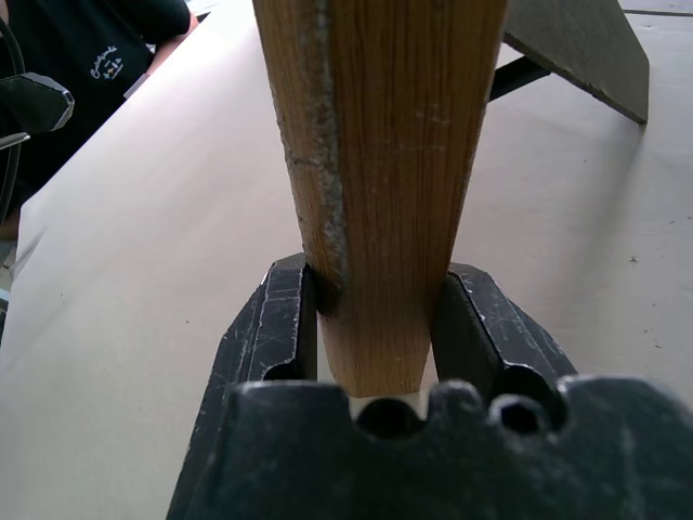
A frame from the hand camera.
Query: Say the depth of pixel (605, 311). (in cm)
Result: 11.8 centimetres
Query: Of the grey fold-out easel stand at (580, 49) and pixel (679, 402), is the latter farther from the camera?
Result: Nope
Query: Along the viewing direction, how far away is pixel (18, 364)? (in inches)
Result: 11.6 inches
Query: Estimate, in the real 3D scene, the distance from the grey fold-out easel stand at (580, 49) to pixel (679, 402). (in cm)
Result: 11.0 centimetres
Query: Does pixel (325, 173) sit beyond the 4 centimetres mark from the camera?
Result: Yep
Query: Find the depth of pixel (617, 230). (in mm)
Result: 131 millimetres
